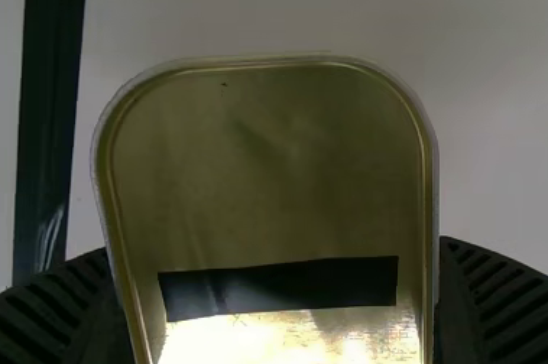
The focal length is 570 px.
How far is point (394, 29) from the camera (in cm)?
18.2
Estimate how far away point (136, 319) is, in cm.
9.8
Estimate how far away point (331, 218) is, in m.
0.096
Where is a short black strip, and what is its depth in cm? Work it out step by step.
Location: (333, 282)
Opposite edges: (164, 296), (396, 279)
Size in the image = √((396 − 164)² + (296 − 279)²) = 233 px
Actual size ≈ 4.0 cm
Depth = focal length × actual size ÷ size in the image = 570 × 4.0 ÷ 233 = 9.8 cm
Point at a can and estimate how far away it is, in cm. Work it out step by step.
Location: (265, 187)
Opposite edges: (122, 301), (434, 301)
Size in the image = 434 − 122 = 312 px
Actual size ≈ 5.4 cm
Depth = focal length × actual size ÷ size in the image = 570 × 5.4 ÷ 312 = 9.9 cm
